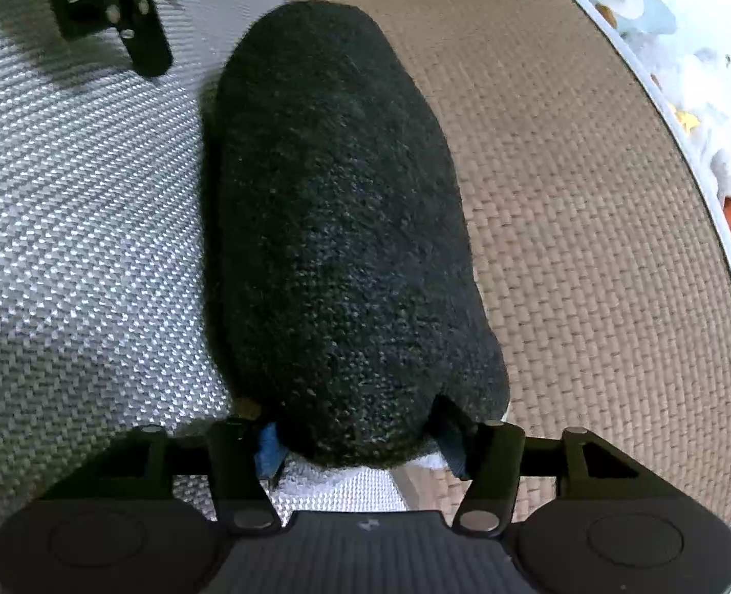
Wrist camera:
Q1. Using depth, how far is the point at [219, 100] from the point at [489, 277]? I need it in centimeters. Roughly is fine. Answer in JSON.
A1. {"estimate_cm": 26}

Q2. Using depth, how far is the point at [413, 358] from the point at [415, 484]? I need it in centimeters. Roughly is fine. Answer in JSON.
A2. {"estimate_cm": 21}

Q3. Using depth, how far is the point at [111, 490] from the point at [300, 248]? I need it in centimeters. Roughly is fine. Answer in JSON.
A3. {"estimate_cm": 10}

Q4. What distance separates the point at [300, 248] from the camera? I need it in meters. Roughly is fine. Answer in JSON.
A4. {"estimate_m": 0.13}

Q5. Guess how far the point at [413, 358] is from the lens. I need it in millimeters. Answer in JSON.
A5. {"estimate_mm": 127}

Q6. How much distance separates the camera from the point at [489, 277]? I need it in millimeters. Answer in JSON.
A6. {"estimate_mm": 333}

